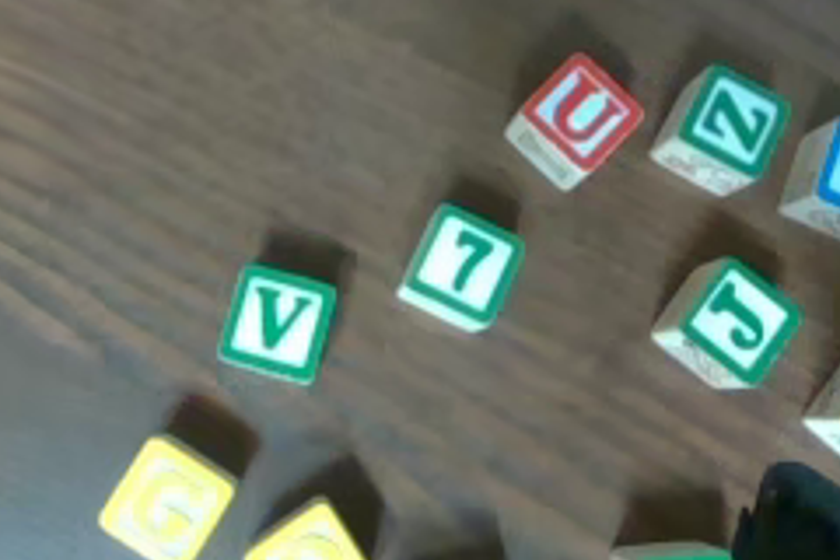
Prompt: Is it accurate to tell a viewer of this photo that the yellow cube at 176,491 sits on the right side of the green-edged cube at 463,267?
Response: No

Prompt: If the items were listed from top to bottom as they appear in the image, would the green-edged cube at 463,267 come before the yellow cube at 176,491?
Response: Yes

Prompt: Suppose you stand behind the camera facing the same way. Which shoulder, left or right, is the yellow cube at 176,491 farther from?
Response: Right

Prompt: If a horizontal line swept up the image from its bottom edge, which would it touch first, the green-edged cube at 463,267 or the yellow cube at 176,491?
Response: The yellow cube

